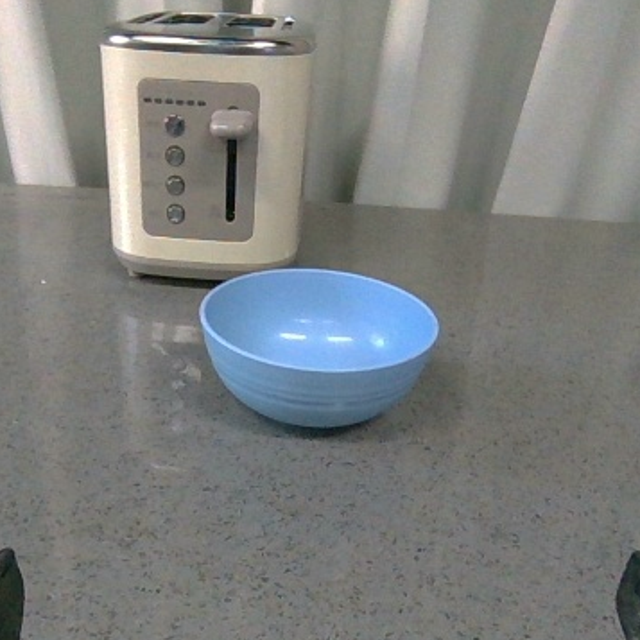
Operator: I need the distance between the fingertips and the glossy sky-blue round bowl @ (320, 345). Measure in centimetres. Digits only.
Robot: 37.4
